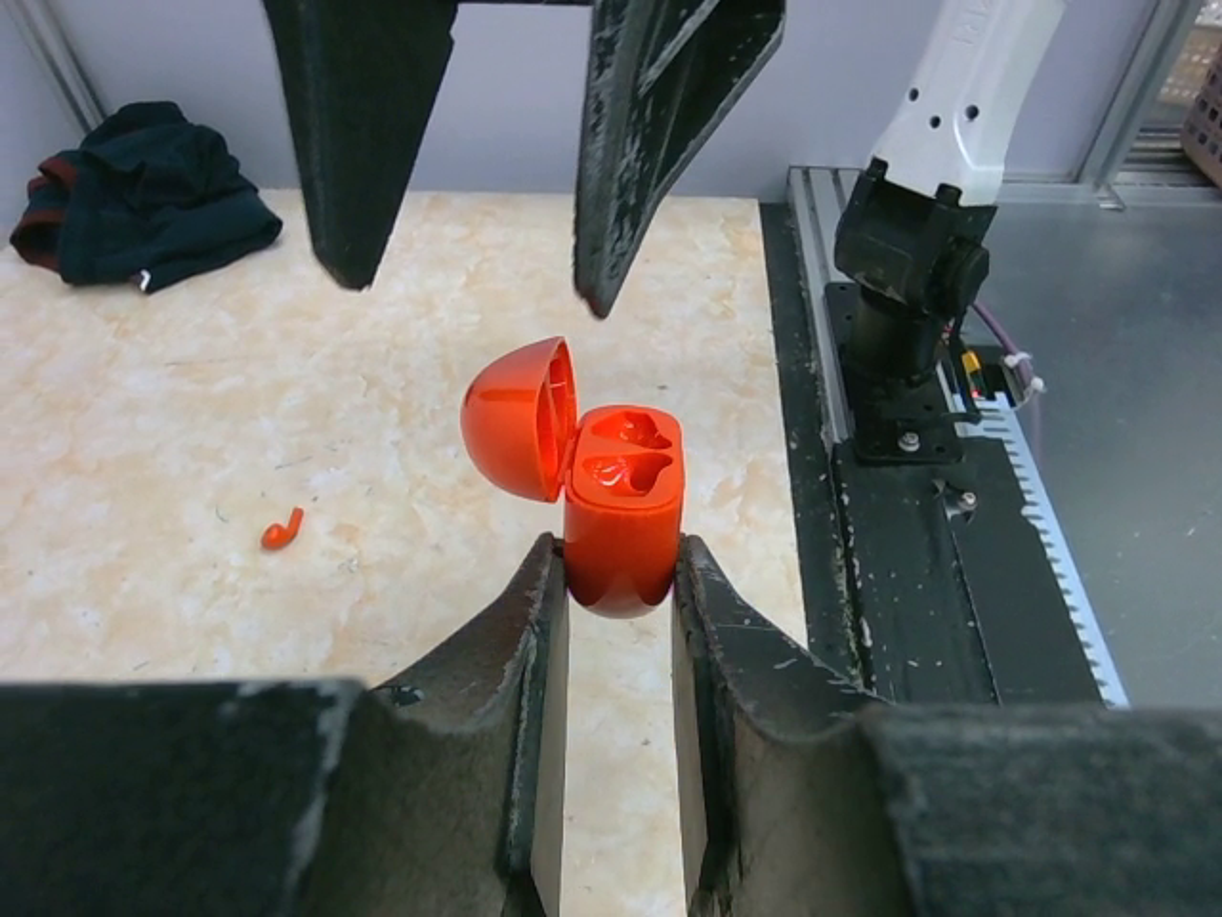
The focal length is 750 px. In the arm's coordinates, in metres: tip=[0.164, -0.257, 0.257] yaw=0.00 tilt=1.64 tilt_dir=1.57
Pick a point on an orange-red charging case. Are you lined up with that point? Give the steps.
Orange-red charging case: pixel (621, 507)
Where the gripper would land if it went straight down: (625, 555)
Offset right in the image ~ 0.002 m
Offset up in the image ~ -0.014 m, after correcting for the viewing angle (in raw pixels, the point is above the landing spot)
Image right, in the arm's axes = (cos(yaw), sin(yaw)) = (cos(0.00), sin(0.00)) = (1.000, 0.000)
Image up, in the arm's axes = (-sin(yaw), cos(yaw)) = (0.000, 1.000)
Move = offset right * image right + offset up * image up = 0.002 * (1.000, 0.000) + (-0.014) * (0.000, 1.000) = (0.002, -0.014) m
New position = tip + move = (0.164, -0.257) + (0.002, -0.014) = (0.166, -0.271) m
Distance to move = sqrt(0.002**2 + (-0.014)**2) = 0.014 m
Lined up (within 0.02 m)? 0.014 < 0.02, so yes
